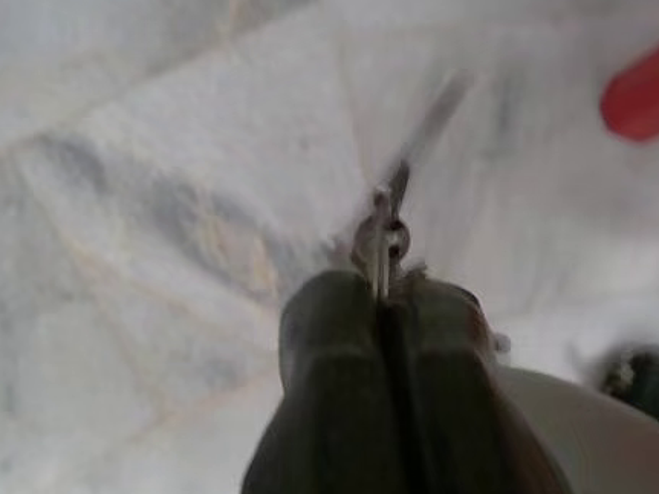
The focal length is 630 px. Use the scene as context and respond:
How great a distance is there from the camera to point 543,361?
65.0cm

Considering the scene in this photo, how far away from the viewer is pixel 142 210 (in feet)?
2.08

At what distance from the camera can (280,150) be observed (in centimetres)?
65.0

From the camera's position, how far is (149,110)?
645 millimetres

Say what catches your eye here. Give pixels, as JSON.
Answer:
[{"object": "keys", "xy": [381, 236]}]

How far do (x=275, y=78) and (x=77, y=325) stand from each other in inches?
12.71

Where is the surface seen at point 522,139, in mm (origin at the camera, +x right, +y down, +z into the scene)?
(205, -113, 667)

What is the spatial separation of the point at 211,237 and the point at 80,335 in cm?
16.4

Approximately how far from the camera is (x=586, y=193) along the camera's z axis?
0.67 metres

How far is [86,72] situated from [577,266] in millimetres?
550

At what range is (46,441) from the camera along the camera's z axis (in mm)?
608

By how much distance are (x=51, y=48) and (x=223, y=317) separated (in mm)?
325

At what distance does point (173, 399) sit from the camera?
24.36 inches

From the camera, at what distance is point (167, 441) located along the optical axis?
2.017ft

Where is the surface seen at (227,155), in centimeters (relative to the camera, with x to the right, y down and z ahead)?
(-10.5, -9.4, 64.6)
